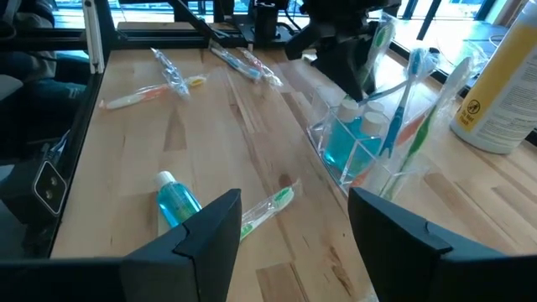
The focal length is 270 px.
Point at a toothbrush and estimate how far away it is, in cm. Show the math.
Pixel: (418, 54)
Edge pixels: (387, 153), (421, 47)
Size in the image = √((421 − 387)² + (153 − 47)²) = 111 px
True size ≈ 11.9 cm
Depth = focal length × true size ÷ size in the image = 270 × 11.9 ÷ 111 = 28.9 cm
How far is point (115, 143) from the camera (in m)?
0.369
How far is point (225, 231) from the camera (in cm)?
8.0
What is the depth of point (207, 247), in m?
0.065
